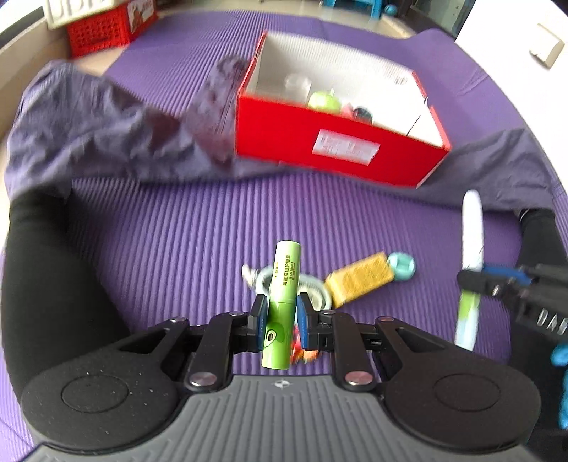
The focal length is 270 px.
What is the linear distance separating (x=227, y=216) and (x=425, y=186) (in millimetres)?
298

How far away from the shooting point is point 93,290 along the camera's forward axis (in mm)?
199

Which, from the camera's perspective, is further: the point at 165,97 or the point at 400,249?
the point at 165,97

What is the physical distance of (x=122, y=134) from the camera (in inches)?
10.03

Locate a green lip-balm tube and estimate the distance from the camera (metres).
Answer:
(282, 302), 0.145 metres

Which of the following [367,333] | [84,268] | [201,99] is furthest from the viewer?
[201,99]

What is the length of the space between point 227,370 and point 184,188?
0.297m

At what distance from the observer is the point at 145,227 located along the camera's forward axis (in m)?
0.290

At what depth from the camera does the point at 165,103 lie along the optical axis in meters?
0.403

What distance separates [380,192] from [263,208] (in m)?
0.174

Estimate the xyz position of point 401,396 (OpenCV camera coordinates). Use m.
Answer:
(0.029, 0.038, 0.050)

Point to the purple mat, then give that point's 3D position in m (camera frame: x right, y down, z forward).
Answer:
(149, 249), at (-0.150, 0.015, 0.279)

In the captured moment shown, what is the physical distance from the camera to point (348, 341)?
0.259ft

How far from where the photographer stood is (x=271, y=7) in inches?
33.53

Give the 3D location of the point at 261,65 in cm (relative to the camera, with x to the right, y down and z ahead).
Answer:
(-3.4, -30.2, 40.3)

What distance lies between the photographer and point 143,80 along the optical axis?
0.439 meters

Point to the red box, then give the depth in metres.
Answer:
[337, 149], 0.318 metres

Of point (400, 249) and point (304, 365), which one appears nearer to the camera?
point (304, 365)

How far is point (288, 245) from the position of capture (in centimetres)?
16.1

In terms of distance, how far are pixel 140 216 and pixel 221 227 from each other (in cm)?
10.6
